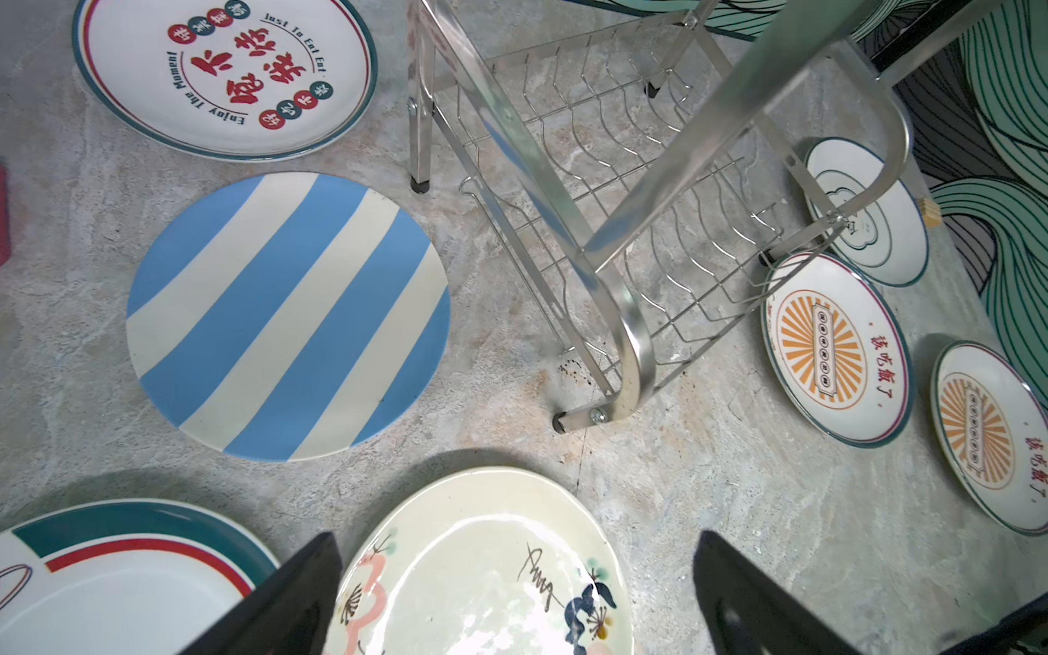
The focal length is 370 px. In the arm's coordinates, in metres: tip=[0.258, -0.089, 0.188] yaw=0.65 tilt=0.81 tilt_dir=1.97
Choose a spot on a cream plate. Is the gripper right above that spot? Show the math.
Cream plate: at (486, 569)
Spot straight below the gripper: (448, 498)
Error right in the picture: about 0.029 m
Error up in the picture: about -0.045 m
Picture right, in the arm's axes = (cos(yaw), sin(yaw)) = (cos(0.65), sin(0.65)) = (0.796, 0.605)
Picture up, in the arm's axes = (-sin(yaw), cos(yaw)) = (-0.605, 0.796)
Move = error right * picture right + error up * picture up = 0.029 * (0.796, 0.605) + (-0.045) * (-0.605, 0.796) = (0.050, -0.018) m
Goal = tip + move = (0.258, -0.089) + (0.050, -0.018) = (0.308, -0.107) m
Length of the move = sqrt(0.050^2 + (-0.018)^2) = 0.053 m
Lined up (within 0.02 m)? 0.053 >= 0.02, so no
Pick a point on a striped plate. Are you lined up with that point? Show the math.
Striped plate: at (289, 303)
Spot straight below the gripper: (448, 498)
Error right in the picture: about -0.120 m
Error up in the picture: about 0.124 m
Picture right, in the arm's axes = (cos(yaw), sin(yaw)) = (cos(0.65), sin(0.65)) = (0.796, 0.605)
Picture up, in the arm's axes = (-sin(yaw), cos(yaw)) = (-0.605, 0.796)
Move = error right * picture right + error up * picture up = -0.120 * (0.796, 0.605) + 0.124 * (-0.605, 0.796) = (-0.171, 0.026) m
Goal = tip + move = (0.258, -0.089) + (-0.171, 0.026) = (0.087, -0.063) m
Length of the move = sqrt((-0.171)^2 + 0.026^2) = 0.173 m
Lined up (within 0.02 m)? 0.173 >= 0.02, so no
